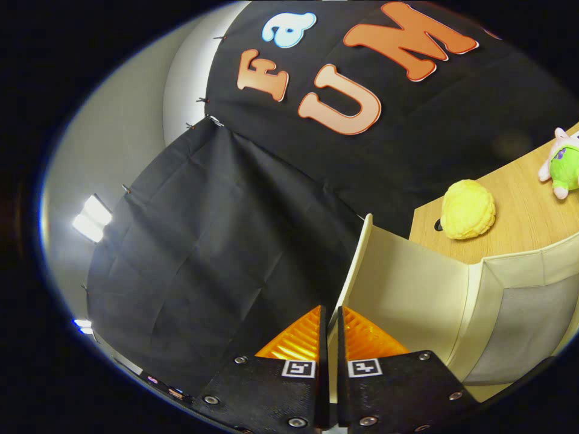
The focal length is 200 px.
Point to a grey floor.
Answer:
(534, 325)

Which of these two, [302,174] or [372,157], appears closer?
[372,157]

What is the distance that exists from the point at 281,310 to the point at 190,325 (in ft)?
1.436

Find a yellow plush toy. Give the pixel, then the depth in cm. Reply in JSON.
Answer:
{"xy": [468, 209], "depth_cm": 31.2}

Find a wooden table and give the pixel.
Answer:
(528, 202)

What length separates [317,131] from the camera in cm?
74.3

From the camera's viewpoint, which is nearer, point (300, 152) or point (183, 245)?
point (183, 245)

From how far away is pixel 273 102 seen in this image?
727 mm

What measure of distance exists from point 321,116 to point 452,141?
0.489 meters

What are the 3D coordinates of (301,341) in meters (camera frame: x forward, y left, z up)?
(0.090, -0.002, -0.079)

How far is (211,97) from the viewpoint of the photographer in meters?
0.867

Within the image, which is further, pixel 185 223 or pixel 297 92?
pixel 185 223

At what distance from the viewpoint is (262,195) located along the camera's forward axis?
0.889m

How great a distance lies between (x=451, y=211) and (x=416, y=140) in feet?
1.093

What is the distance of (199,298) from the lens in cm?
71.4

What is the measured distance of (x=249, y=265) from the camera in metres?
0.795

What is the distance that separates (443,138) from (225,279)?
1.015m

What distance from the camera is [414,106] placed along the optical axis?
0.429 metres

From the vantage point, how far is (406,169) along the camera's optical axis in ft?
2.119

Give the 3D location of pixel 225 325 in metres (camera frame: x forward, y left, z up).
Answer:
(0.693, 0.302, -0.511)
